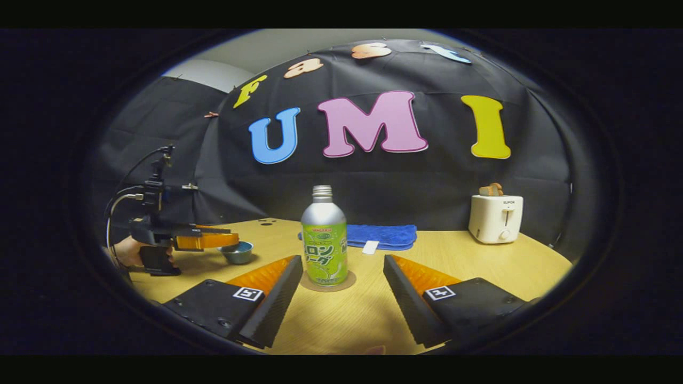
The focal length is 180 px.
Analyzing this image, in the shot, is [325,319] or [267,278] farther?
[325,319]

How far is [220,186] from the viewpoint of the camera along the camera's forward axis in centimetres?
76.2

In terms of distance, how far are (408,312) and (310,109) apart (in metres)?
0.70

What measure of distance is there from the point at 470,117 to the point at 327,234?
582 mm

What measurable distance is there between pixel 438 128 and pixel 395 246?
1.391 feet

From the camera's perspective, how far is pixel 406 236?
419 millimetres

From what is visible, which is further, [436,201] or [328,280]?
[436,201]

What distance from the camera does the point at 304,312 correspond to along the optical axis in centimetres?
17.9

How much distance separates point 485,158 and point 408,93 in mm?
349

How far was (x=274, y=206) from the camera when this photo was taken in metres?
0.73

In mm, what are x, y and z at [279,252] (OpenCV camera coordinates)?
(-165, 167, 403)

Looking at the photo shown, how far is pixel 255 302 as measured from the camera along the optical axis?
64 mm

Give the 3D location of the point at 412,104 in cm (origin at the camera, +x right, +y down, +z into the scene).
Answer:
(22.5, -34.0, 44.6)

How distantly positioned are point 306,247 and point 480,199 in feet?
1.48

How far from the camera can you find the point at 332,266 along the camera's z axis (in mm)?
239

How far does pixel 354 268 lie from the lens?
323 mm

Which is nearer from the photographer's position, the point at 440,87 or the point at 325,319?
the point at 325,319

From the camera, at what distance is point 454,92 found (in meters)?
0.38

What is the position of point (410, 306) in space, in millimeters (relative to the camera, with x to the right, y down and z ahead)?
(40, 75, 76)

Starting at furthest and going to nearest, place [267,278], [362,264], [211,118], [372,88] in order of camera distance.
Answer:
[211,118] → [372,88] → [362,264] → [267,278]

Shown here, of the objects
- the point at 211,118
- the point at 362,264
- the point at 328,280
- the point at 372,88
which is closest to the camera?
the point at 328,280

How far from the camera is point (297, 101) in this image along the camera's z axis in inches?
22.91

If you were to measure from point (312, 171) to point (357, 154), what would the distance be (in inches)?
7.35
